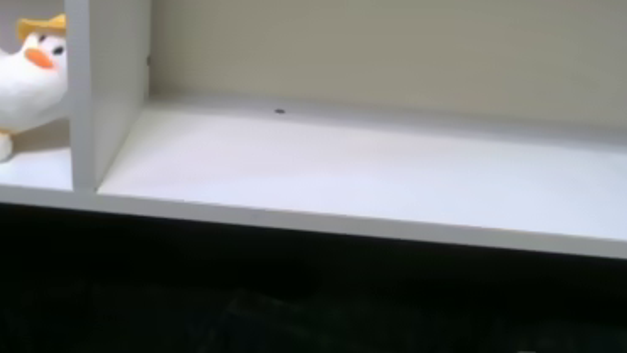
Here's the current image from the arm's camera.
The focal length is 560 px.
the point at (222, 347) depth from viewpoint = 0.330 m
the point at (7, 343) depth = 0.302 m
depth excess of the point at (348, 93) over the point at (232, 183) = 0.151 m
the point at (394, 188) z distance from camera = 0.355 m
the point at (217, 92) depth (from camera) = 0.470 m
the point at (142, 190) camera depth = 0.309 m
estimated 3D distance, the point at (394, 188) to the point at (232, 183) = 0.101 m
